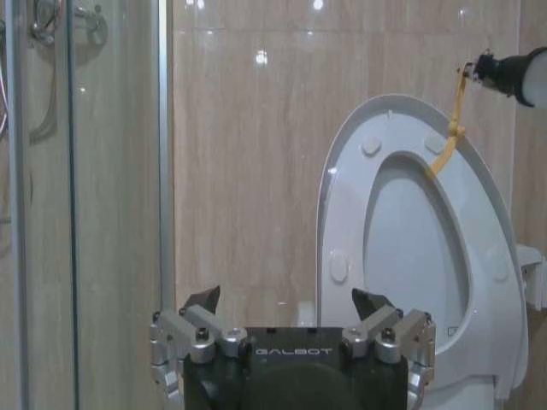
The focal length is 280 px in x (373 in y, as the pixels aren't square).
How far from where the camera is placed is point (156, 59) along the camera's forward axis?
79.9 cm

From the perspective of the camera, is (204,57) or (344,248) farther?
(204,57)

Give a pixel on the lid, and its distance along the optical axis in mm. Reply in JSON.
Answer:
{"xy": [410, 240], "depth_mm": 596}

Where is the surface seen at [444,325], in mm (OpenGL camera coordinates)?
(352, -184, -566)

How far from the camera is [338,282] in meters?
0.529

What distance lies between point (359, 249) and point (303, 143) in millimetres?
395

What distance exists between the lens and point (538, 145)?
785mm

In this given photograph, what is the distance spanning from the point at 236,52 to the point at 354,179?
501 mm

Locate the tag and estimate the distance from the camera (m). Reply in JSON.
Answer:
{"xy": [453, 128], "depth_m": 0.567}

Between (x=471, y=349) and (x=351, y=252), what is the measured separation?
0.256 m

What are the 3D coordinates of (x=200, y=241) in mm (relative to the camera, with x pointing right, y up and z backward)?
(-232, -80, -861)

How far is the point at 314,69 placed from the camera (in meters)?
0.856

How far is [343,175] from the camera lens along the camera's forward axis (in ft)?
1.937

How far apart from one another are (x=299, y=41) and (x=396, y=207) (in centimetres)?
49.3

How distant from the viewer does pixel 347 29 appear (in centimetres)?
84.8

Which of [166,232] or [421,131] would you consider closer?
[421,131]

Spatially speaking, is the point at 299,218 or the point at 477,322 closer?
the point at 477,322

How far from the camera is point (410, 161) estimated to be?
0.599 metres

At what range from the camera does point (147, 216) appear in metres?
0.764
